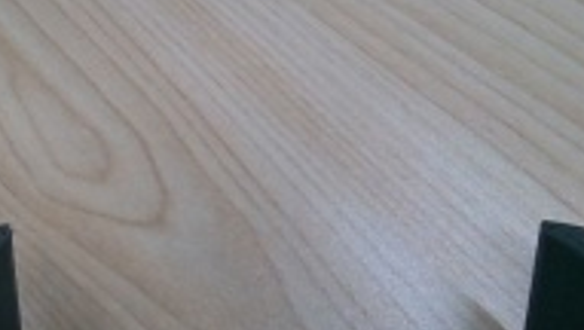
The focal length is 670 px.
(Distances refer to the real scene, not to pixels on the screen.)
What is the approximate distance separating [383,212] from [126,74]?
56 millimetres

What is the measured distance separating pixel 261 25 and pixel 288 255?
0.05 metres

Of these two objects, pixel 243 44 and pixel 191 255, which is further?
pixel 243 44

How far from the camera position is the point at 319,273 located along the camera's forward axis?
0.11 meters

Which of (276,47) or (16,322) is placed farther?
(276,47)

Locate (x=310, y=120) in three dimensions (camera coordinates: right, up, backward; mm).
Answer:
(3, 8, -127)

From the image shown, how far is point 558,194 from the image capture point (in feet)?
0.41

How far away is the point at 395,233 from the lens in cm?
11.6

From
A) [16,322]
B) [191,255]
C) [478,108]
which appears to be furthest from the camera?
[478,108]

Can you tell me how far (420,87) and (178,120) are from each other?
4.8cm

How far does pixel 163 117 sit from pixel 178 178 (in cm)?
1.4

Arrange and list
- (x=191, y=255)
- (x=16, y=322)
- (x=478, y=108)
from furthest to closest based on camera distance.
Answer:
(x=478, y=108) → (x=191, y=255) → (x=16, y=322)

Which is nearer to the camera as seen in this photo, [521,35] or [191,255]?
[191,255]

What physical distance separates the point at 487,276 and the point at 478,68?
1.79 inches

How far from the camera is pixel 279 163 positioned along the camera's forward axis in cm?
12.1

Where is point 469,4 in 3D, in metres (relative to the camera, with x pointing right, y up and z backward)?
(0.037, 0.034, -0.149)

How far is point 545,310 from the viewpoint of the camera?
89 millimetres

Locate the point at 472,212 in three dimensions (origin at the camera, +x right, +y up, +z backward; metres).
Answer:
(0.031, -0.009, -0.120)

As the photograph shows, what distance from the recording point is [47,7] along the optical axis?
13.6 cm

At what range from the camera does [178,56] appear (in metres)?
0.13

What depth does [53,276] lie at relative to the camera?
10.5 centimetres

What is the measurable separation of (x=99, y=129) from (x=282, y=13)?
0.05 m

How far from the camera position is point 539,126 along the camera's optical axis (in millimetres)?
132
